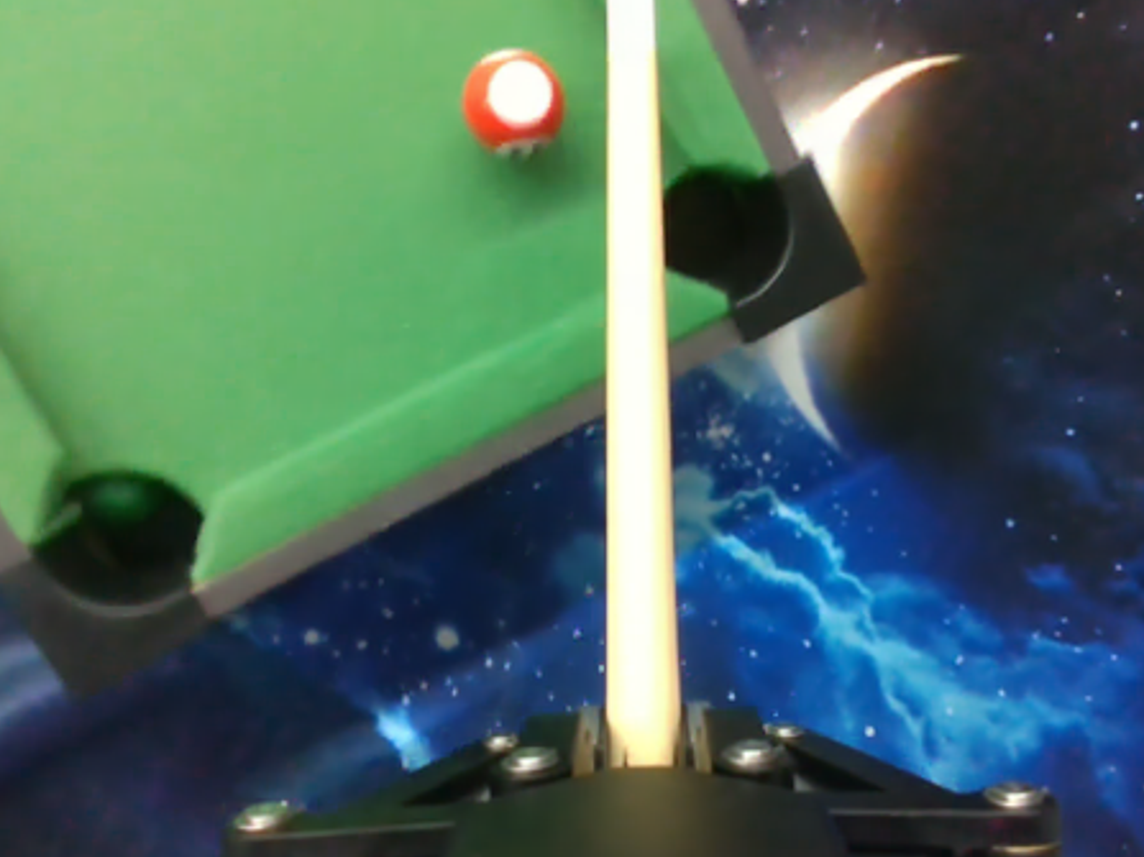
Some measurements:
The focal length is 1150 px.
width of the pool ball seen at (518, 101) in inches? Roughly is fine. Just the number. 1
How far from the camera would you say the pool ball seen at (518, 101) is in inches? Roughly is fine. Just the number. 11
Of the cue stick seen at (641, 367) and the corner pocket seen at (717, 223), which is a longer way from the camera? corner pocket
